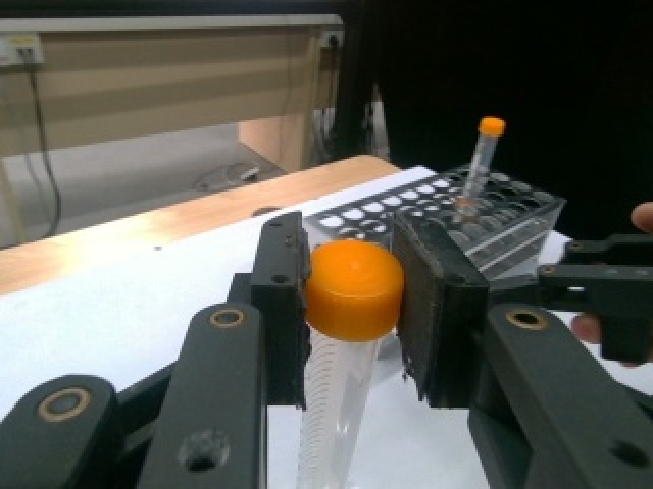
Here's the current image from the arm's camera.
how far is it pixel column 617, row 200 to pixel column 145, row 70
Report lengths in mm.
Around 1390 millimeters.
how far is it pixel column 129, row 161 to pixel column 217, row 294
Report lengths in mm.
Around 2006 millimeters.
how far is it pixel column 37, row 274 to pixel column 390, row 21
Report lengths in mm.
Around 1371 millimeters.
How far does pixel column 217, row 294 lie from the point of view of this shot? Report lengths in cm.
Around 37.8 centimeters.
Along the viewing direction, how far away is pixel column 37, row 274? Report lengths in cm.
Around 40.0 centimeters.
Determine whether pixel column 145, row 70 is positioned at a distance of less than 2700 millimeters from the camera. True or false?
True.
